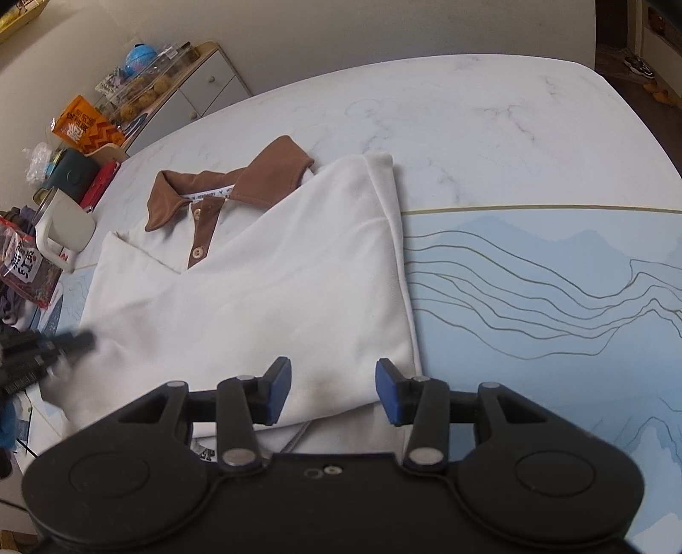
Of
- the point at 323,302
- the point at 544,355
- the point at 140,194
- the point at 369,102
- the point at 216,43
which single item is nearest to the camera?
the point at 544,355

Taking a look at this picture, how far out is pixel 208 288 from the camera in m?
0.269

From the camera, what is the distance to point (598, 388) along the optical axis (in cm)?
14.6

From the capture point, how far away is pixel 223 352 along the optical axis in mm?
233

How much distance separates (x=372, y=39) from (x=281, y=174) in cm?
83.2

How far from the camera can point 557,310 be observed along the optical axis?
6.96 inches

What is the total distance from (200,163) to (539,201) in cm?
44.1

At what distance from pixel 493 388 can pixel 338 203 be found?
200 mm

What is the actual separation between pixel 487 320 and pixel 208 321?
215mm

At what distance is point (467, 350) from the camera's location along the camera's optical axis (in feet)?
0.620

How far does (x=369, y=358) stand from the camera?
19.4cm

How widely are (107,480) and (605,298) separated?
259 millimetres

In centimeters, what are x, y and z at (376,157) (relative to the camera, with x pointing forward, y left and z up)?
(25.5, -2.9, 12.0)

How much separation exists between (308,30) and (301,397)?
1.059m

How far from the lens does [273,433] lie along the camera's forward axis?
0.196m

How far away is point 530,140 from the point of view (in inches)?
9.40

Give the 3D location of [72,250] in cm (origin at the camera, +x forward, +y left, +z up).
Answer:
(48.3, 55.8, 9.9)

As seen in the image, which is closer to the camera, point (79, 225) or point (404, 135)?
point (404, 135)

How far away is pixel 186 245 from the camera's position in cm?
33.4

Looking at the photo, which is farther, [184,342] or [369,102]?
[369,102]

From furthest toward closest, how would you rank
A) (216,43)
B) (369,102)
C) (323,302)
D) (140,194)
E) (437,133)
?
1. (216,43)
2. (140,194)
3. (369,102)
4. (437,133)
5. (323,302)

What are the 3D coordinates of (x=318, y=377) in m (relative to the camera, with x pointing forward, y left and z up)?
(0.200, 0.015, -0.051)

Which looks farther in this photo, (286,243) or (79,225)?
(79,225)
